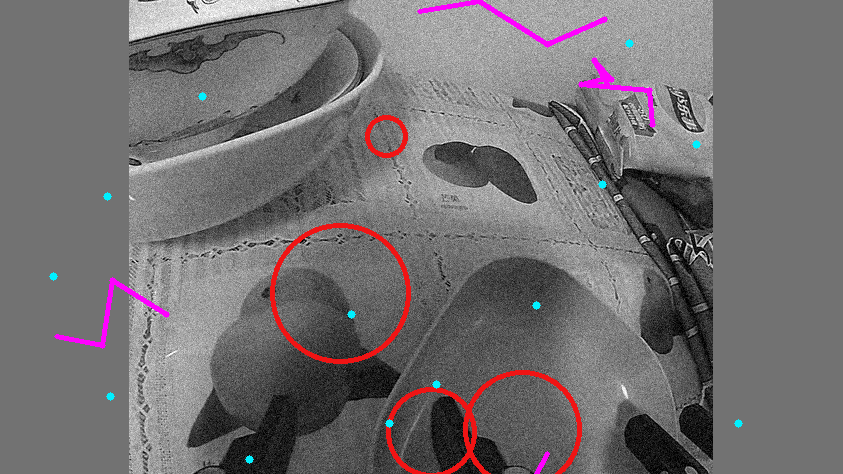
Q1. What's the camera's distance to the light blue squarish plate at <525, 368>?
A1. roughly 147 mm

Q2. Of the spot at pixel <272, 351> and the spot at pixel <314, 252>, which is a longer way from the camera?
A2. the spot at pixel <314, 252>

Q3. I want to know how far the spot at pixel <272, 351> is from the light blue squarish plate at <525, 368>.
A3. roughly 103 mm

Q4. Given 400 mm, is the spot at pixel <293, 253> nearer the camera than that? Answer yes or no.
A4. yes

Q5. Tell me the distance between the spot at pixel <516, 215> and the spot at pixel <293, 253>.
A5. roughly 133 mm

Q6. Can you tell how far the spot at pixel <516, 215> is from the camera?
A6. roughly 220 mm

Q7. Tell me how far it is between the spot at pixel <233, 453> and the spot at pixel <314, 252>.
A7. roughly 94 mm

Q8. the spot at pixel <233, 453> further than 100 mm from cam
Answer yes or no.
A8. no

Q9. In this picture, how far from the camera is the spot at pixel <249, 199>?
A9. roughly 122 mm

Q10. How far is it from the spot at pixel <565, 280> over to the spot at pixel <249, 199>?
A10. roughly 134 mm

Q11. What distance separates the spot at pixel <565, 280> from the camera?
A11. roughly 157 mm

